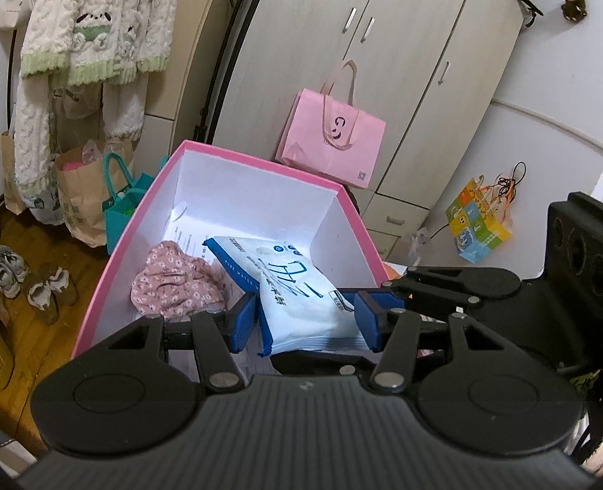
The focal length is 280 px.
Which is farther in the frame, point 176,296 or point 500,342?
point 176,296

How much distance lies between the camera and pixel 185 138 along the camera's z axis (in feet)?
3.634

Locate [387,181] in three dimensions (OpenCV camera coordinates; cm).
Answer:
(35.8, -21.7, 115.9)

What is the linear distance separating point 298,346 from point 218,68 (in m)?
1.164

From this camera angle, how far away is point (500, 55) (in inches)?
32.43

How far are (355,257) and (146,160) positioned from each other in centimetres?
110.4

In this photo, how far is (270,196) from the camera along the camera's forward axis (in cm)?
34.8

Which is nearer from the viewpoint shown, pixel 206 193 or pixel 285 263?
pixel 285 263

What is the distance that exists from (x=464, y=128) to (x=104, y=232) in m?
1.511

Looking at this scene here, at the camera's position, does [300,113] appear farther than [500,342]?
Yes

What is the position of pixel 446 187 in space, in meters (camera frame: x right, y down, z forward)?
(0.688, -0.217, 1.226)

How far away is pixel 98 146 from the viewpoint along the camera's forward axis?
788 mm

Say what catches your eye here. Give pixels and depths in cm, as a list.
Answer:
- pink box [124,241]: 15.4 cm
- floral cloth [175,281]: 21.1 cm

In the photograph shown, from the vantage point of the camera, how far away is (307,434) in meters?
0.041

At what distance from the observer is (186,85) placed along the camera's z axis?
2.971ft

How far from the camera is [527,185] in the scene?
77.5cm

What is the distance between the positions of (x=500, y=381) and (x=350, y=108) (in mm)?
957

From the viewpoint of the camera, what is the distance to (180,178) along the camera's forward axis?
1.030 ft
